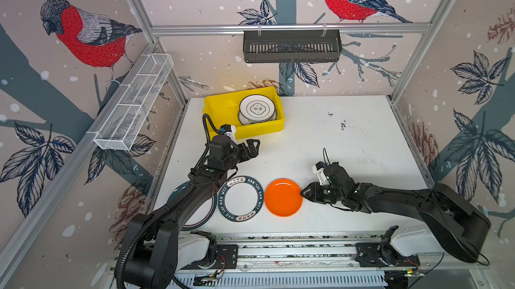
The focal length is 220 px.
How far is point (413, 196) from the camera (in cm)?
51.0
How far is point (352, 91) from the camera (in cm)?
127.1
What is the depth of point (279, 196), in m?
0.885
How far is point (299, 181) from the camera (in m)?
0.933
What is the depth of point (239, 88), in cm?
125.0
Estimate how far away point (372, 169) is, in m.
0.978
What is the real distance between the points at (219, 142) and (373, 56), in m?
0.879
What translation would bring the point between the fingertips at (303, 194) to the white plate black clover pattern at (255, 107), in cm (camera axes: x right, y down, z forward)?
-21.3, -35.1, 26.9
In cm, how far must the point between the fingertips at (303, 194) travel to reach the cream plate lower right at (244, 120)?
45.9
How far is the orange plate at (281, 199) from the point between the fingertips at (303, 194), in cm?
8.7
